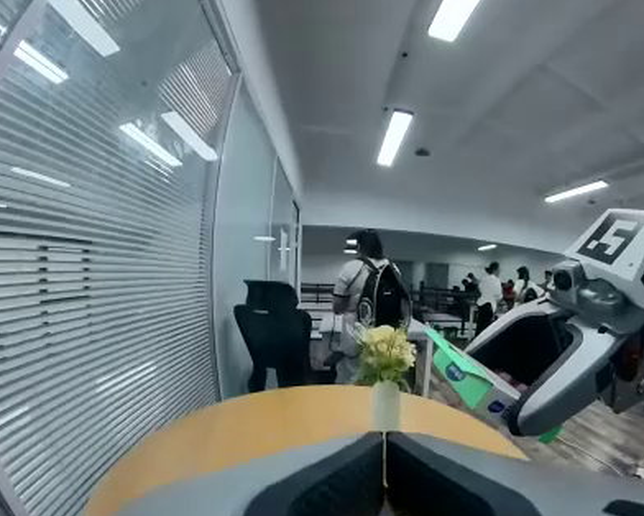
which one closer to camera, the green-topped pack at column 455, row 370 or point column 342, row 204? the green-topped pack at column 455, row 370
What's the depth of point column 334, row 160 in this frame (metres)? 4.51m
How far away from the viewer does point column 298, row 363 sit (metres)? 1.41m
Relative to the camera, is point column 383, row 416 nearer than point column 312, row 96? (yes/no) yes
